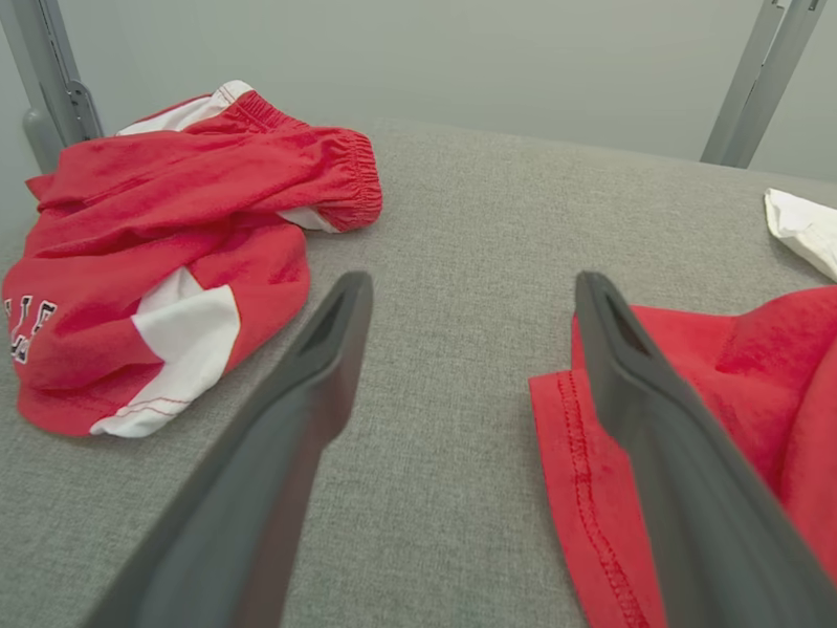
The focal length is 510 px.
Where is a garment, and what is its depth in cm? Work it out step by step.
Location: (159, 278)
Edge pixels: (15, 370), (308, 125)
Apparent span = √((308 - 15)² + (370 - 125)²) = 382 px
Real span ≈ 17.7 cm
Distance from the camera = focal length · real span / apparent span = 510 · 17.7 / 382 = 23.6 cm
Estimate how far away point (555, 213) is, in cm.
33.4
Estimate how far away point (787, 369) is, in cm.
20.8
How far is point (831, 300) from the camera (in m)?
0.22
